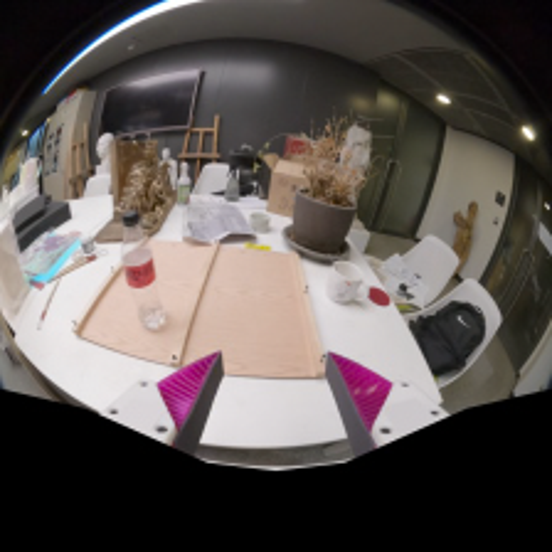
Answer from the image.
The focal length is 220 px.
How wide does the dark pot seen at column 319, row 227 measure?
18.6 cm
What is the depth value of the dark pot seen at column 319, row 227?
68.2 cm
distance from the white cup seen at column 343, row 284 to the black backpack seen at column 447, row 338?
66.9 cm
